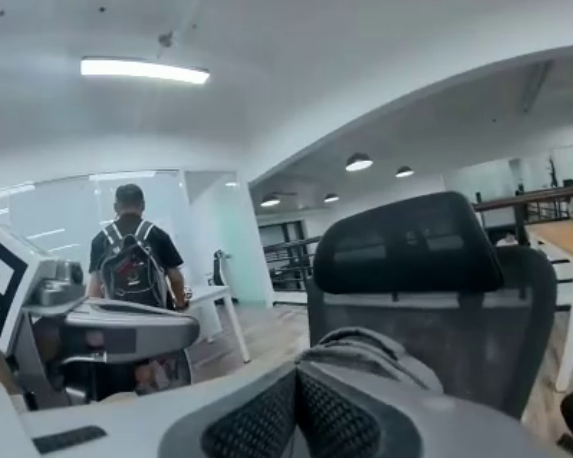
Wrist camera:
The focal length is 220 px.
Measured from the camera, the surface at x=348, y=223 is 0.46 meters away.
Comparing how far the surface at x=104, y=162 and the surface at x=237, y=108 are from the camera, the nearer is the surface at x=104, y=162.
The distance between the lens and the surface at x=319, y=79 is 2.50 meters.
